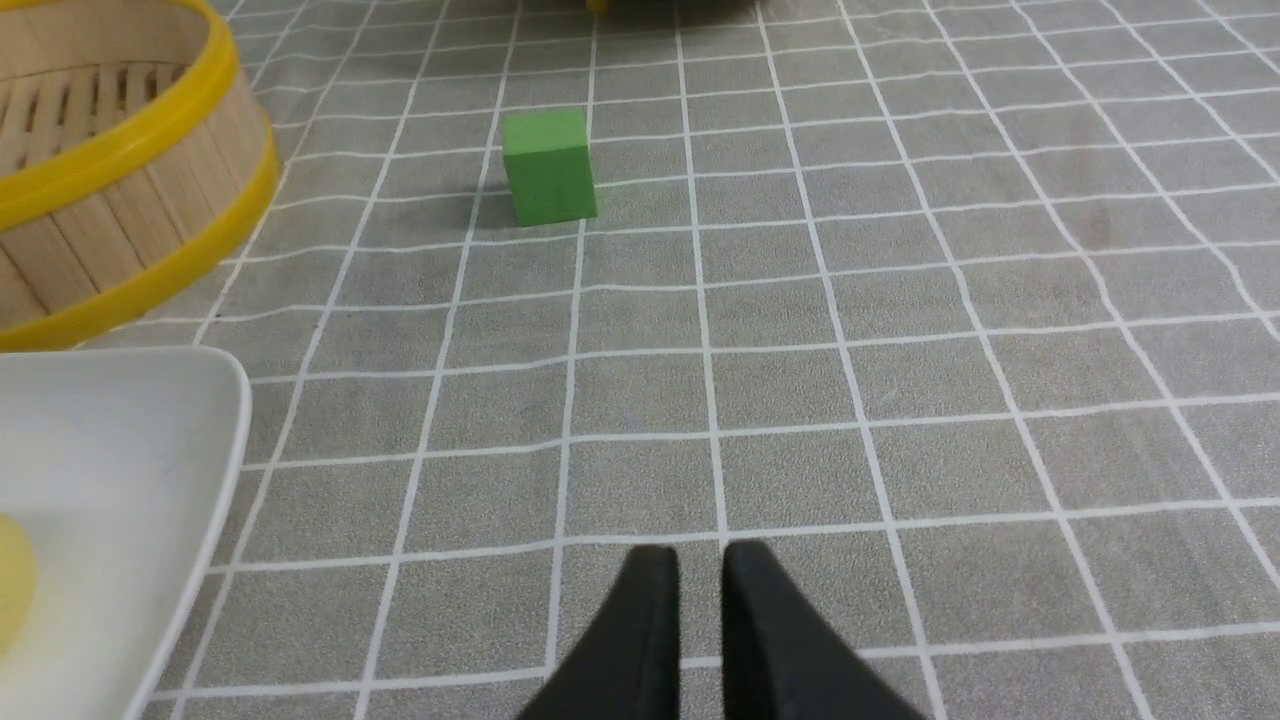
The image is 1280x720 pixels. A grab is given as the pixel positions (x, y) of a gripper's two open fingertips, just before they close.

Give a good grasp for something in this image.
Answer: [[489, 192], [618, 178]]

